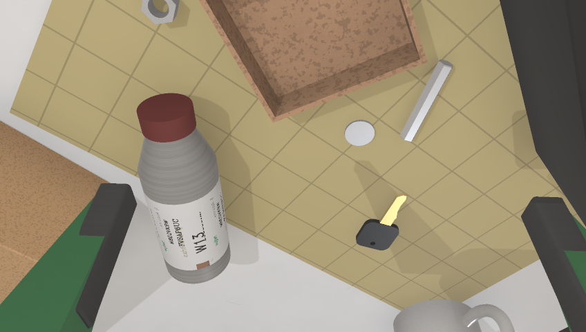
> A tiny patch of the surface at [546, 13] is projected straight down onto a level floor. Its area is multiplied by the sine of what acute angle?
Approximately 0°.
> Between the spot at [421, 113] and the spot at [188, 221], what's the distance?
Approximately 152 millimetres.
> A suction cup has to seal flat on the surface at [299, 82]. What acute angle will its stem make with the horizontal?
Approximately 90°.
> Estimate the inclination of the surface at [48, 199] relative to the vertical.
Approximately 0°.
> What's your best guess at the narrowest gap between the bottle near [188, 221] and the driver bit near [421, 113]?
Approximately 113 millimetres.
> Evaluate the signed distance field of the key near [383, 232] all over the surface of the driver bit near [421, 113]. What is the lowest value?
Approximately 48 millimetres.
